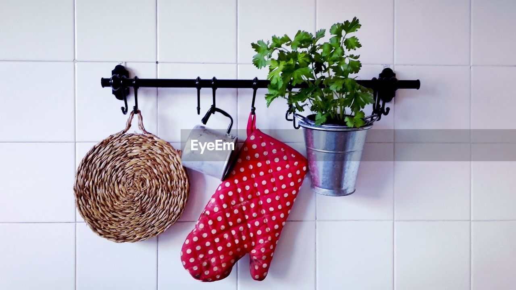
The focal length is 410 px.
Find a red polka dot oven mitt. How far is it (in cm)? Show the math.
Position in the image: (245, 210)
Edges: (205, 281), (284, 145)
Size in pixels = √((284 − 205)² + (281 − 145)²) = 157 px
Actual size ≈ 28.9 cm
Distance = focal length × actual size / size in pixels = 410 × 28.9 / 157 = 75.5 cm
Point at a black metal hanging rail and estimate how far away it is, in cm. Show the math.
Position in the image: (379, 85)
Edges: (100, 82), (418, 88)
Size in pixels = √((418 − 100)² + (88 − 82)²) = 318 px
Actual size ≈ 58.7 cm
Distance = focal length × actual size / size in pixels = 410 × 58.7 / 318 = 75.7 cm
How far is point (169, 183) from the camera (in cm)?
76.9
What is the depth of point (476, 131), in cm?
83.4
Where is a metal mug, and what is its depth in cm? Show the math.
Position in the image: (210, 148)
Edges: (204, 173), (219, 108)
Size in pixels = √((219 − 204)² + (173 − 108)²) = 67 px
Actual size ≈ 11.6 cm
Distance = focal length × actual size / size in pixels = 410 × 11.6 / 67 = 71.0 cm
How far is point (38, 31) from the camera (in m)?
0.79
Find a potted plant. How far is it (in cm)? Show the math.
Position in the image: (322, 99)
Edges: (302, 31), (348, 194)
Size in pixels = √((348 − 302)² + (194 − 31)²) = 169 px
Actual size ≈ 28.2 cm
Distance = focal length × actual size / size in pixels = 410 × 28.2 / 169 = 68.4 cm
